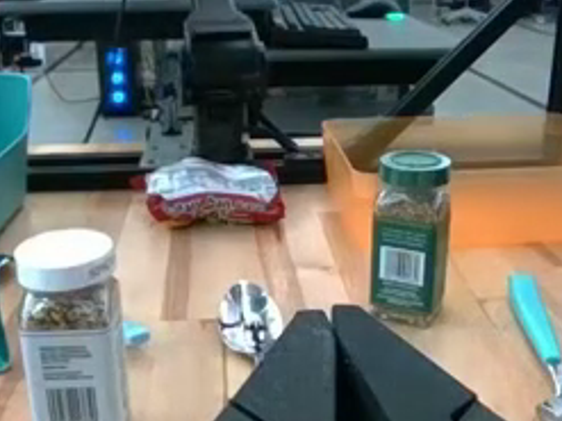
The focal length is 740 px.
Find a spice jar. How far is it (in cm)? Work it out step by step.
Position in the image: (71, 326)
Endpoints: (20, 350), (122, 341)
Span in the image = sqrt((122 - 20)**2 + (350 - 341)**2) = 102 px
Actual span ~ 4.7 cm
Distance from the camera = focal length * actual span / span in the image = 740 * 4.7 / 102 = 34.1 cm
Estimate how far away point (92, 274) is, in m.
0.330
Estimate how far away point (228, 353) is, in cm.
45.4
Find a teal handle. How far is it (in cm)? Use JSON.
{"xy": [526, 296], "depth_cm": 48.6}
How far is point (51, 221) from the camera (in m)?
0.670
